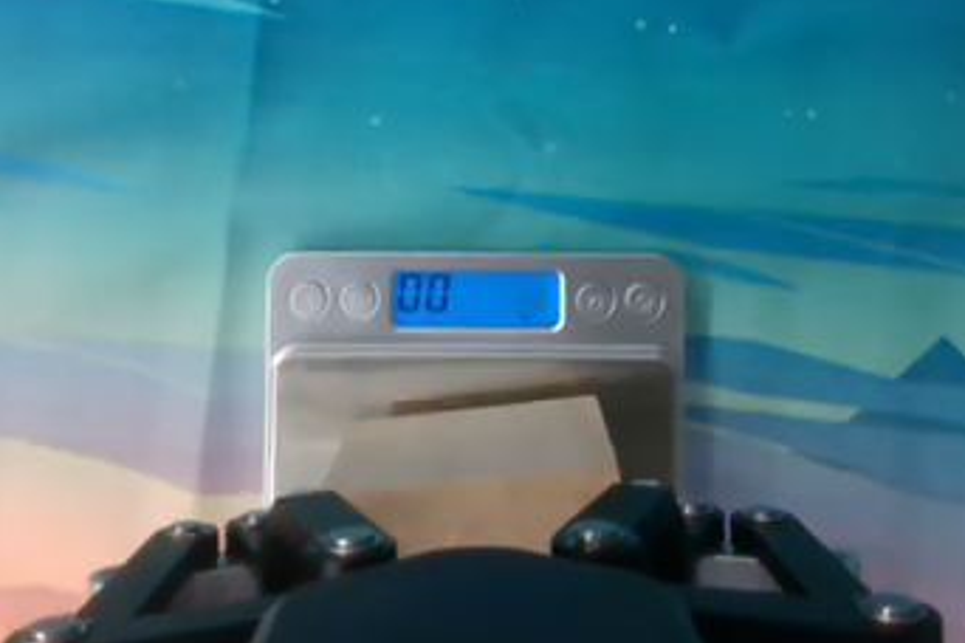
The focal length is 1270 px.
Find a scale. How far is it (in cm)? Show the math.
Pixel: (410, 331)
Edges: (269, 375), (681, 375)
Span in pixels = 681 − 269 = 412 px
True span ≈ 10.3 cm
Distance = focal length × true span / span in pixels = 1270 × 10.3 / 412 = 31.8 cm
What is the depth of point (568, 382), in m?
0.318
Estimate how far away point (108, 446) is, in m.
0.326
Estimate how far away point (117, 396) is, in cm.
32.6
